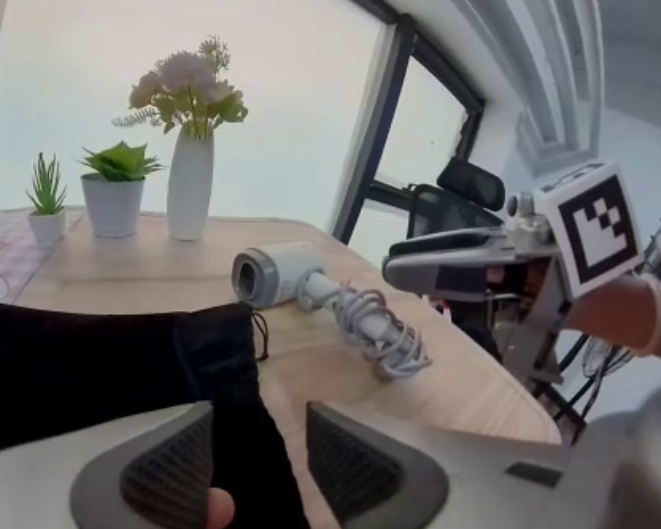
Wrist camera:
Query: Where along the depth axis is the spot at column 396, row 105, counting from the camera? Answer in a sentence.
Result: I'd estimate 1117 mm.
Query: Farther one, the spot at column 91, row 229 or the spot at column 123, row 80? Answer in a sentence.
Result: The more distant is the spot at column 123, row 80.
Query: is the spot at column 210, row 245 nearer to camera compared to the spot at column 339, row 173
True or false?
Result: True.
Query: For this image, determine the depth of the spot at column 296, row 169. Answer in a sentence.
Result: It's roughly 1071 mm from the lens.
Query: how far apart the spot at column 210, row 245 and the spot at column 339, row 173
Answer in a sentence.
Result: I'd say 971 mm.
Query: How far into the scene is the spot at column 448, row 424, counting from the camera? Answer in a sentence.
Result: The depth is 217 mm.
